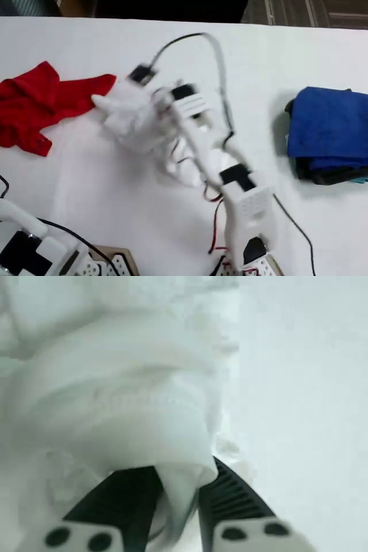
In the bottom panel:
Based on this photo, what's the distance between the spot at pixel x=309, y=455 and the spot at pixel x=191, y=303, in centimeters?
Approx. 11.2 centimeters

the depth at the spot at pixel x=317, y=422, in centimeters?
Approx. 15.4 centimeters

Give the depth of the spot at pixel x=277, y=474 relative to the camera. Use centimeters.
Approx. 16.0 centimeters

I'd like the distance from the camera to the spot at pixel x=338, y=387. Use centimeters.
Approx. 15.0 centimeters

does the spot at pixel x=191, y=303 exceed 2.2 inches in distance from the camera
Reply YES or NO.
YES

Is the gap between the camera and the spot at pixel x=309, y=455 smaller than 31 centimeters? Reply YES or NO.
YES

